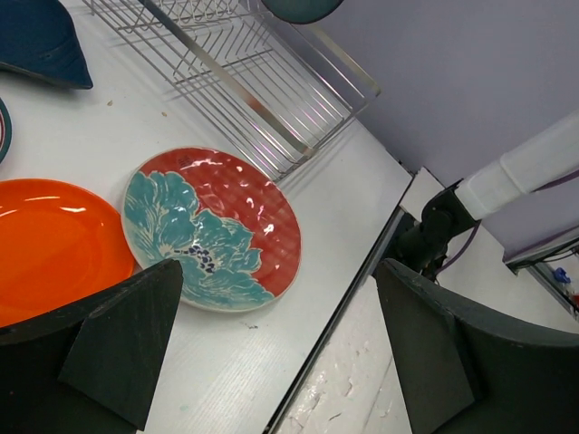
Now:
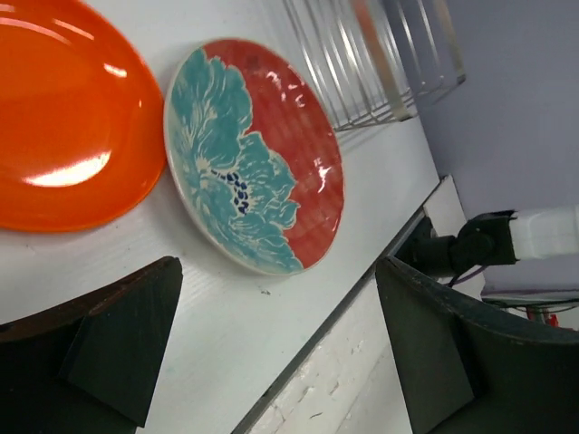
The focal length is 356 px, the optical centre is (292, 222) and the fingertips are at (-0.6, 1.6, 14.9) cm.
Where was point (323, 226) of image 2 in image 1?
[286, 258]
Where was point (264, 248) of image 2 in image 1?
[235, 293]
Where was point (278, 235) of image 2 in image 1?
[247, 278]
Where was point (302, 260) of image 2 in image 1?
[272, 291]
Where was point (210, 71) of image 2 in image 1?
[152, 182]
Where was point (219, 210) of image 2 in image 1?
[188, 277]
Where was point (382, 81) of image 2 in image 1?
[283, 136]
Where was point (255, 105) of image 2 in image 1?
[197, 190]
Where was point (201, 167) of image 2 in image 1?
[165, 251]
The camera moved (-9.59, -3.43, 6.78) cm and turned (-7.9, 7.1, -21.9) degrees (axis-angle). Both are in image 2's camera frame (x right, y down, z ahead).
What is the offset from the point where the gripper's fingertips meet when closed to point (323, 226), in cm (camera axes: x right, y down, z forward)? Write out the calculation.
Same point in image 1: (286, 258)
Lens distortion: small
Corrected for the turn = (286, 258) rotated by (7.9, -7.1, 21.9) degrees = (239, 197)
Disparity in x = 239 − 323 = -84 px
Pixels from centre = 239 − 292 = -53 px
Depth = (focal length × move right − pixels from centre × move ahead) ÷ disparity = (356 × (-9.59) − (-53) × 6.78) ÷ (-84) = (-3414.04 − (-359.34)) ÷ (-84) = -3054.7 ÷ (-84) = 36.4 cm
Right of the camera = (x − centre x) × depth ÷ focal length = (323 − 292) × 36.4 ÷ 356 = 3.2 cm
Down from the camera = (y − centre y) × depth ÷ focal length = (226 − 222) × 36.4 ÷ 356 = 0.4 cm
Offset = (right, down, depth) − fingertips = (3.2, 0.4, 36.4) − (-0.6, 1.6, 14.9) = (3.8, -1.2, 21.5) cm
Would the fingertips close on that exact spot? no
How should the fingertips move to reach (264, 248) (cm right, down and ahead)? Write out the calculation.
Same point in image 1: (235, 293)
Lens distortion: small
Corrected for the turn = (235, 293) rotated by (7.9, -7.1, 21.9) degrees = (177, 210)
Disparity in x = 177 − 264 = -87 px
Pixels from centre = 177 − 292 = -115 px
Depth = (focal length × move right − pixels from centre × move ahead) ÷ disparity = (356 × (-9.59) − (-115) × 6.78) ÷ (-87) = (-3414.04 − (-779.7)) ÷ (-87) = -2634.34 ÷ (-87) = 30.3 cm
Right of the camera = (x − centre x) × depth ÷ focal length = (264 − 292) × 30.3 ÷ 356 = -2.4 cm
Down from the camera = (y − centre y) × depth ÷ focal length = (248 − 222) × 30.3 ÷ 356 = 2.2 cm
Offset = (right, down, depth) − fingertips = (-2.4, 2.2, 30.3) − (-0.6, 1.6, 14.9) = (-1.8, 0.6, 15.4) cm
Would the fingertips close on that exact spot? no
